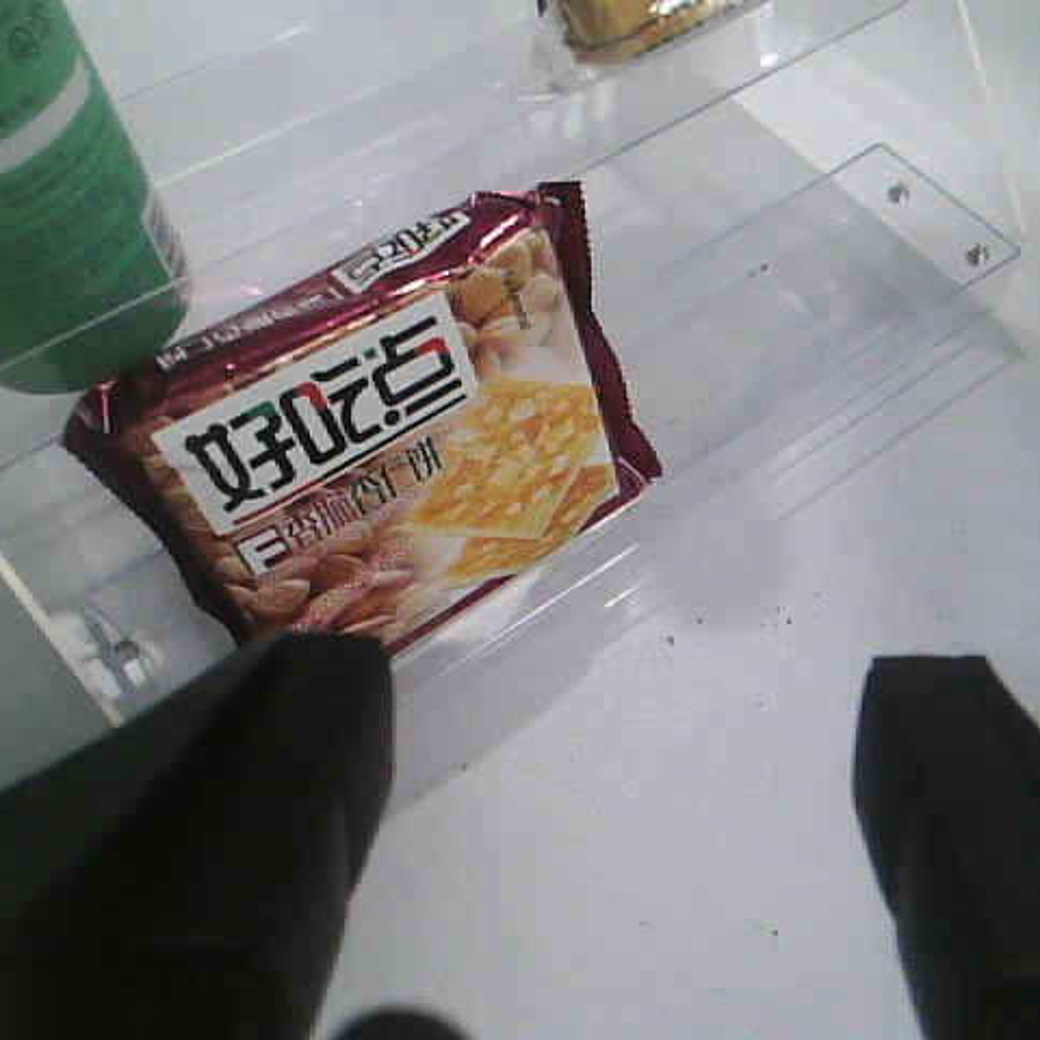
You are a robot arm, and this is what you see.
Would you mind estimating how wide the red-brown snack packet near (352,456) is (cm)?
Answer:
13.6 cm
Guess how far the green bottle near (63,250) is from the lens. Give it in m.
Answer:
0.254 m
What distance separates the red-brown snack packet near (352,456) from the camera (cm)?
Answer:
28.5 cm
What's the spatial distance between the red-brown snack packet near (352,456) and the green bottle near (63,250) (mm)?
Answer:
83 mm
